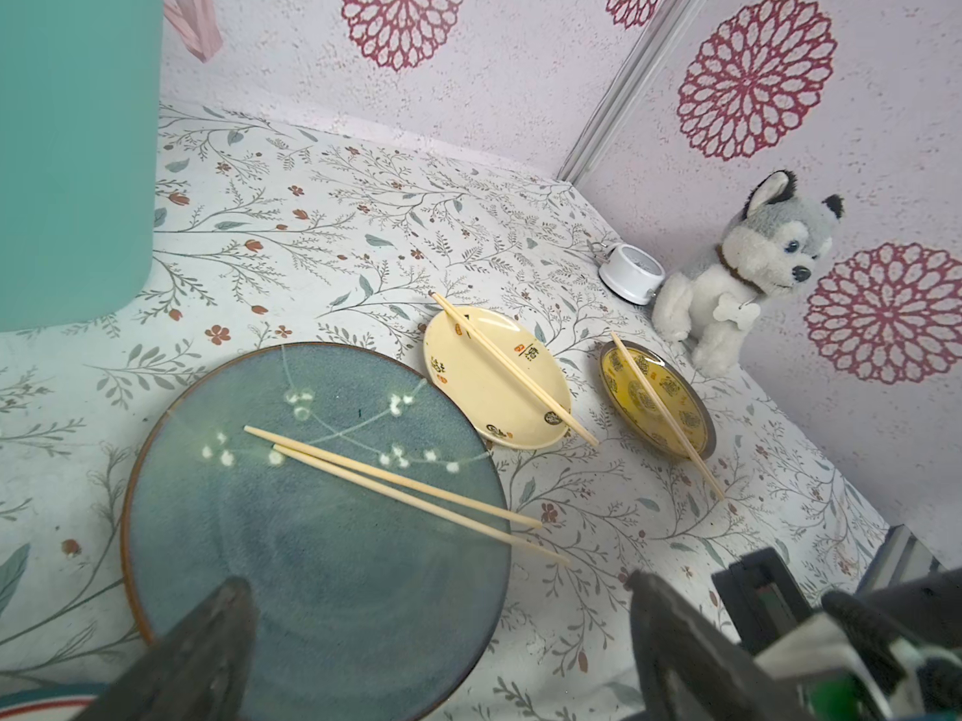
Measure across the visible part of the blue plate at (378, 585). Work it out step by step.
True span ≈ 20.0 cm
Edges: (174, 402), (465, 676)
Span in the image = √((465 - 174)² + (676 - 402)²) = 400 px
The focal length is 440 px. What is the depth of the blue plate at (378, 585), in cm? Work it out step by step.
Distance from the camera = focal length × true span / span in the image = 440 × 20.0 / 400 = 22.0 cm
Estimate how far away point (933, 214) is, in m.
0.536
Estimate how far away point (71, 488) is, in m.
0.216
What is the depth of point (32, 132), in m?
0.186
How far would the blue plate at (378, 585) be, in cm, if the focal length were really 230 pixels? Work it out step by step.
Distance from the camera = focal length × true span / span in the image = 230 × 20.0 / 400 = 11.5 cm
